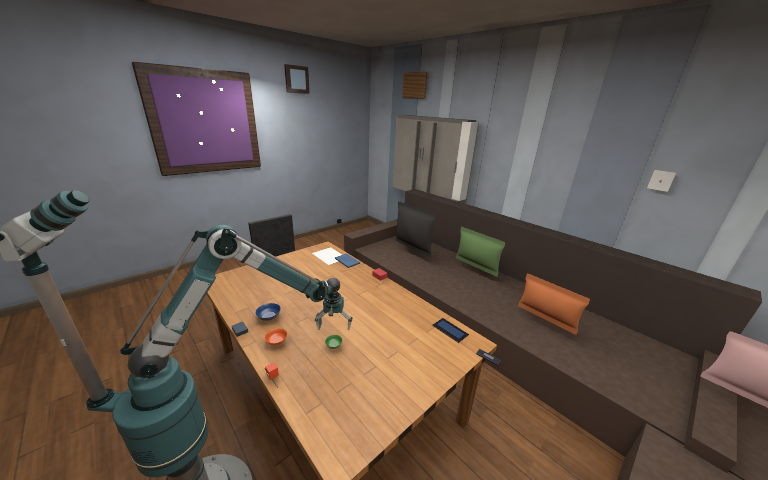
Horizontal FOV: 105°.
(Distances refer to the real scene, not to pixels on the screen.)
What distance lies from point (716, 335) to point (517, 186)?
7.131 feet

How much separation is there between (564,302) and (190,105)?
4.452 meters

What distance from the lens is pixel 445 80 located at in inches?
160.04

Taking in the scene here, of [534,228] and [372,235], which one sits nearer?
[534,228]

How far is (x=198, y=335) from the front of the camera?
2954 mm

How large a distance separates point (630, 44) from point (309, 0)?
2913 millimetres

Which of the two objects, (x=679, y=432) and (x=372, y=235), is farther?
(x=372, y=235)

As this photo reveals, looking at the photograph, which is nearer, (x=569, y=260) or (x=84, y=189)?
(x=569, y=260)

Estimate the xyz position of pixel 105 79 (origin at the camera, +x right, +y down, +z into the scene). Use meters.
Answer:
(-2.837, -1.635, 3.048)

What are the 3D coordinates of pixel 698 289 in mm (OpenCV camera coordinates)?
(2452, 386, 2332)

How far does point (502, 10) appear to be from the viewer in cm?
279.8

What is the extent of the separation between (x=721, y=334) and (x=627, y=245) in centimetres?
100.1

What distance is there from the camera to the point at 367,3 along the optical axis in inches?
109.40

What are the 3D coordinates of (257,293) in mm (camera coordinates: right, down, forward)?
(-987, 417, 2334)

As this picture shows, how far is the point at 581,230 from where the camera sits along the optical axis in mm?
3295

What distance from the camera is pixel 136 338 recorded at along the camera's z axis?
9.459 ft

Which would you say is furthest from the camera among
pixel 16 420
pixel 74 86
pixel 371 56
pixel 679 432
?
pixel 371 56

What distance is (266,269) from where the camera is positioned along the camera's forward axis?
138.0 centimetres

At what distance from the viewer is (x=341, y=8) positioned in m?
2.963

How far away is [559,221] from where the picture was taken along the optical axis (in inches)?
135.87

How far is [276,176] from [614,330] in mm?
4545

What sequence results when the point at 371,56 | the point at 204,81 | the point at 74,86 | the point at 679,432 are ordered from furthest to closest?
the point at 371,56 > the point at 204,81 > the point at 74,86 > the point at 679,432

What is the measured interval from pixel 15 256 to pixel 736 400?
376.7 cm
